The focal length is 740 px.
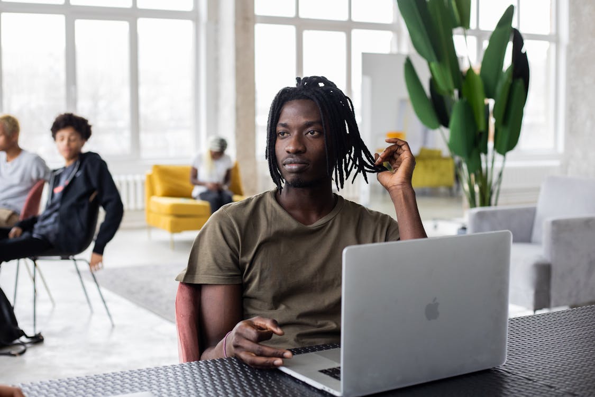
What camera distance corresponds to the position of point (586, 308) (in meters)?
1.80

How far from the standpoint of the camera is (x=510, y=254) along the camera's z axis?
122 centimetres

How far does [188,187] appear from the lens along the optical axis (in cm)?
789

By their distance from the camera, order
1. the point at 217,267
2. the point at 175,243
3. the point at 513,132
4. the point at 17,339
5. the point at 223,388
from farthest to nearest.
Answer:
the point at 175,243
the point at 513,132
the point at 17,339
the point at 217,267
the point at 223,388

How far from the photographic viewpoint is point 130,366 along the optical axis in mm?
3623

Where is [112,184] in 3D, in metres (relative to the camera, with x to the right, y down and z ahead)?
(-1.03, -0.08, 4.12)

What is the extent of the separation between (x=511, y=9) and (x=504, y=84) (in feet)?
1.77

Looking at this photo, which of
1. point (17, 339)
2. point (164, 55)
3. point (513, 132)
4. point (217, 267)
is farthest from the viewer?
point (164, 55)

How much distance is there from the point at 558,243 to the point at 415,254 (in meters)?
3.41

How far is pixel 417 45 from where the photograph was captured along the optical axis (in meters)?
5.05

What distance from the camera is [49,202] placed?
4121mm

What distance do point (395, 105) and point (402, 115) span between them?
136 millimetres

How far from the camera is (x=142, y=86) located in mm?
9211

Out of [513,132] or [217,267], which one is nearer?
[217,267]

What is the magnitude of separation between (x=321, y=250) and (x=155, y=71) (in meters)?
8.09

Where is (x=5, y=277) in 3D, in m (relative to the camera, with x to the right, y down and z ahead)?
(-2.33, 0.63, 5.94)

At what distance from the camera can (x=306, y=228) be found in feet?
5.32

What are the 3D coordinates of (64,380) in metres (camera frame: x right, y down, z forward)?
(-0.38, 0.30, 1.22)

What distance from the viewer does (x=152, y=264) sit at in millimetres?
6410

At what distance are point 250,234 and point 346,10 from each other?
9379 mm

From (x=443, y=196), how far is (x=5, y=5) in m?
5.50

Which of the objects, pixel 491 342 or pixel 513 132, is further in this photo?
pixel 513 132

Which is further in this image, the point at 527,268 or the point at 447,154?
the point at 447,154
